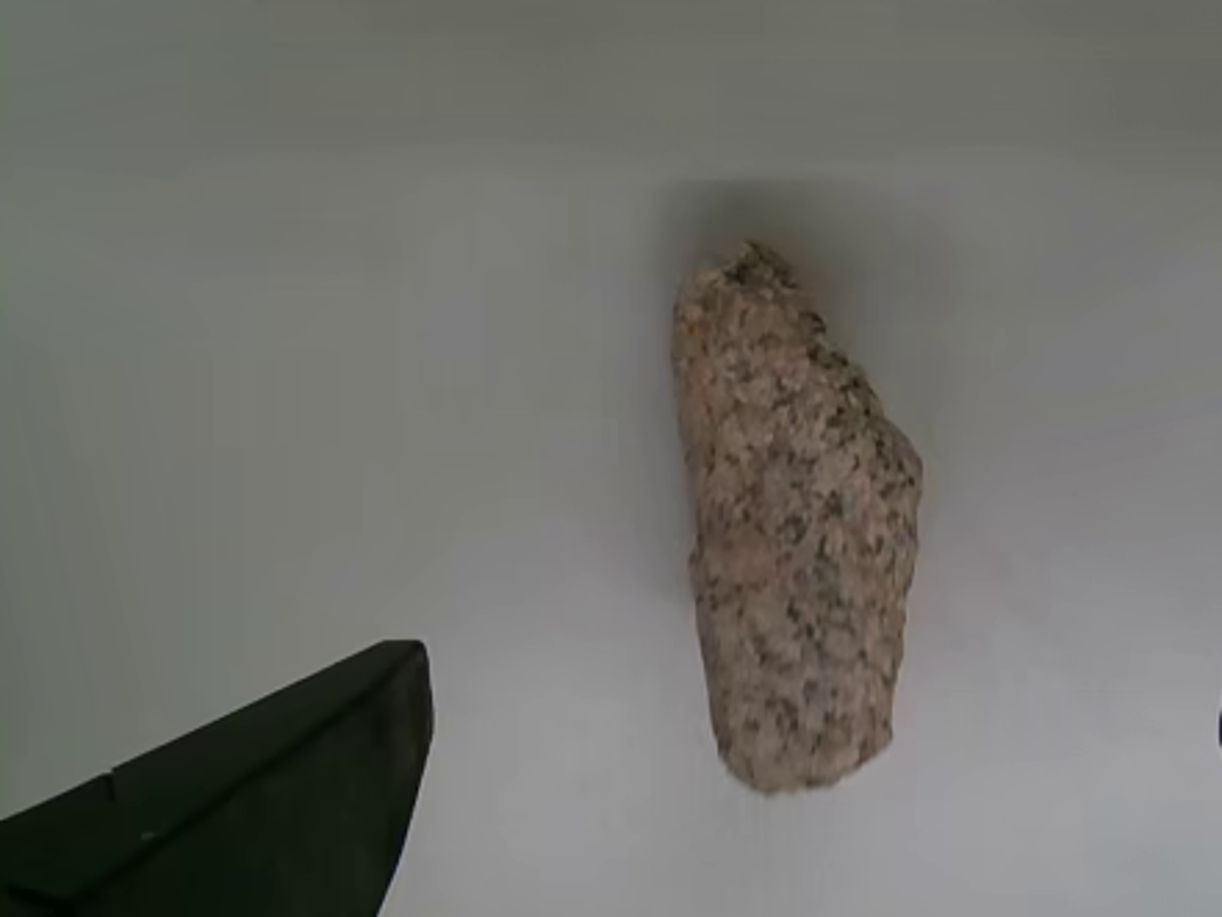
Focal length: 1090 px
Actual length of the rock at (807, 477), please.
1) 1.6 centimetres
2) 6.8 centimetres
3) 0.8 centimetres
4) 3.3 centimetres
2
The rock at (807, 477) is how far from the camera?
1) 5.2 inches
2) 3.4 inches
1
